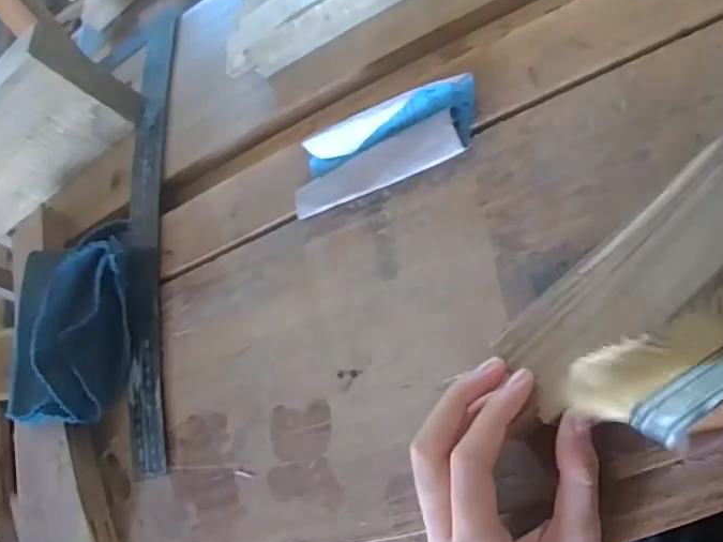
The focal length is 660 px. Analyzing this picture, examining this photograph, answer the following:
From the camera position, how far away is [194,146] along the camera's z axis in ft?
1.681

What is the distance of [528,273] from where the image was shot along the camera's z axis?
0.324m

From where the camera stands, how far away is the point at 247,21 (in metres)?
0.468

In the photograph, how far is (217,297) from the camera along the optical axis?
0.444 m

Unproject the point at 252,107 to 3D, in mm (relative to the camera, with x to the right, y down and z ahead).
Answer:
(-85, -120, 487)

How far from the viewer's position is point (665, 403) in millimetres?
223

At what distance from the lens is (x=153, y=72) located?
0.589 metres

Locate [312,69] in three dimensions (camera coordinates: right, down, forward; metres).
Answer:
(-0.038, -0.143, 0.460)

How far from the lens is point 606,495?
0.285 metres

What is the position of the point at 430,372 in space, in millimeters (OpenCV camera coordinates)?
(34, 53, 341)

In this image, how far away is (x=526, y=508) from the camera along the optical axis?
307 millimetres

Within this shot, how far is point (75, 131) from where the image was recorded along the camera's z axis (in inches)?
22.07
